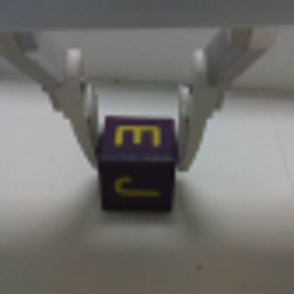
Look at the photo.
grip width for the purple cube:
32 mm.
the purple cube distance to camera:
162 mm.
